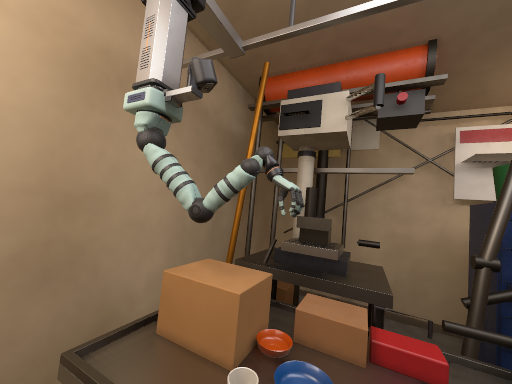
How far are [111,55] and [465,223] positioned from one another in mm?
4209

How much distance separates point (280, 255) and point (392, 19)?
211.1cm

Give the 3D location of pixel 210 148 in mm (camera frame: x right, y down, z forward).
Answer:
(-504, -482, 2391)

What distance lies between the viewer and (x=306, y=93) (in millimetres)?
1872

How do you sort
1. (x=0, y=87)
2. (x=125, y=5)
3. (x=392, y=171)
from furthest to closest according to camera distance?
(x=392, y=171), (x=125, y=5), (x=0, y=87)

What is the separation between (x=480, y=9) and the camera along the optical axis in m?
1.591

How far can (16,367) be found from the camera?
43.77 inches

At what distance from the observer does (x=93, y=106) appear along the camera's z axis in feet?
4.469

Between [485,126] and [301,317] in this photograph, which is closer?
[301,317]

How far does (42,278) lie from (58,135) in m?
0.796

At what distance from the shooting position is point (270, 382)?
699mm

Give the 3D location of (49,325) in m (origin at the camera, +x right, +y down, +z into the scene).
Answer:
(-1.169, 0.756, 1.222)

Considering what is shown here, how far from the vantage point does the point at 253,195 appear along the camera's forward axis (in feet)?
8.877

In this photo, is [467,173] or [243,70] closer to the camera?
[243,70]

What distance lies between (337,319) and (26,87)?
6.018 feet

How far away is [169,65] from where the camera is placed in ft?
2.921

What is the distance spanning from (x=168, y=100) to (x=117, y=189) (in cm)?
98.0

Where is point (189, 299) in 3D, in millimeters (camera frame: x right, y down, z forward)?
(-257, 415, 834)

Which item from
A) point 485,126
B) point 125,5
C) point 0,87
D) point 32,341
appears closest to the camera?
point 0,87

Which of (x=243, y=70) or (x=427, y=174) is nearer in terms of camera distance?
(x=243, y=70)

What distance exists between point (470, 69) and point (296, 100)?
6.299ft

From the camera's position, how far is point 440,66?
7.227 feet

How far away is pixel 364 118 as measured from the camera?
11.008ft
